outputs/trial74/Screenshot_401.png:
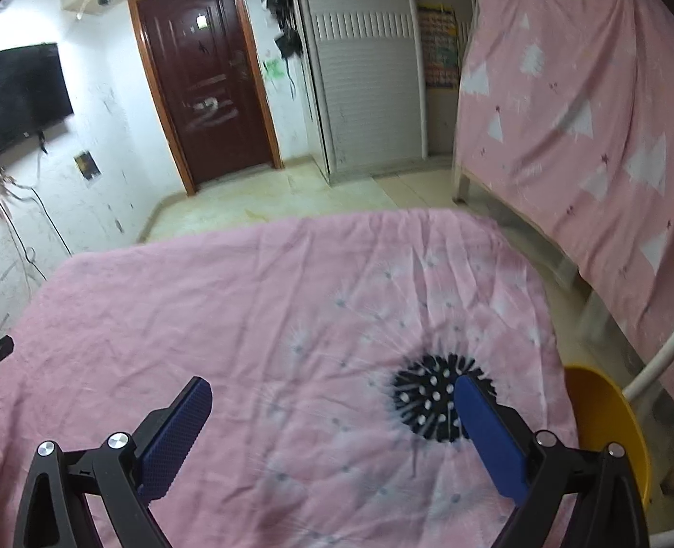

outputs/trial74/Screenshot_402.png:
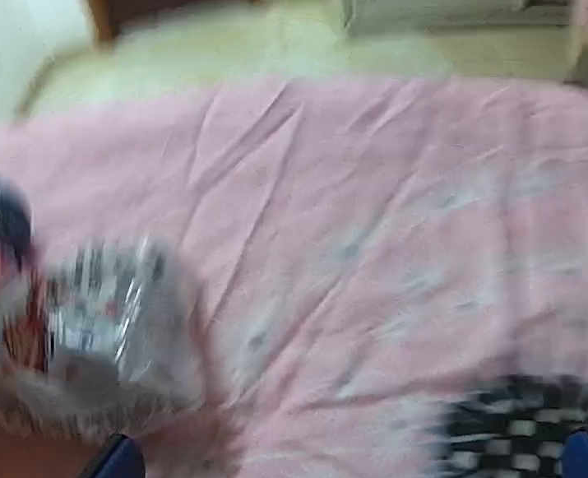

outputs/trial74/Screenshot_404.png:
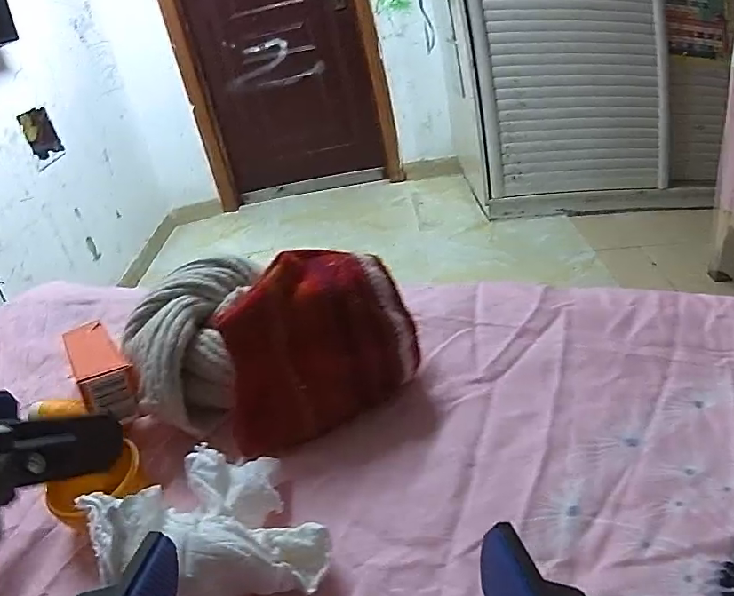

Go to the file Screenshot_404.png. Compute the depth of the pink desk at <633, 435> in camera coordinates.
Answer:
18.3 cm or so.
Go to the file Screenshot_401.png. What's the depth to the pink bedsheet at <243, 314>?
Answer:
Somewhere near 18.5 cm.
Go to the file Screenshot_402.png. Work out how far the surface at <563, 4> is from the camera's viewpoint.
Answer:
Around 187.6 cm.
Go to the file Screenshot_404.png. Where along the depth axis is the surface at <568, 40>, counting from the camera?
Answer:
It's 173.9 cm away.
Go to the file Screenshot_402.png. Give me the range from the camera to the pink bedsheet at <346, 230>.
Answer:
That's 15.7 cm.
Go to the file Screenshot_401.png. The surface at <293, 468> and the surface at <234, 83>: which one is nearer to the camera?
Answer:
That would be the surface at <293, 468>.
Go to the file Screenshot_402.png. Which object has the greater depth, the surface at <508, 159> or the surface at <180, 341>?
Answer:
The surface at <508, 159> is further.
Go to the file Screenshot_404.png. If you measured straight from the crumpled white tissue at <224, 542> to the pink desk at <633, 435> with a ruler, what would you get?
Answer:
Close to 14.9 cm.
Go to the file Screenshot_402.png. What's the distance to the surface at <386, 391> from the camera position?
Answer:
I'd say 11.8 cm.
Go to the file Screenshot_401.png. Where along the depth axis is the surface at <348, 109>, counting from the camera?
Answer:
172.9 cm.
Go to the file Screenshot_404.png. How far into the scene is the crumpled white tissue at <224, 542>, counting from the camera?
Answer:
It's roughly 14.0 cm from the lens.
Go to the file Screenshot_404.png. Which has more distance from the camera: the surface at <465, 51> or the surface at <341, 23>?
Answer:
The surface at <341, 23>, I'd say.
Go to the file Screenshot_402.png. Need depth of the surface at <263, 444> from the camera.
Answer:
11.3 cm from the camera.
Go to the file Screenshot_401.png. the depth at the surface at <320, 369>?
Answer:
15.0 cm or so.
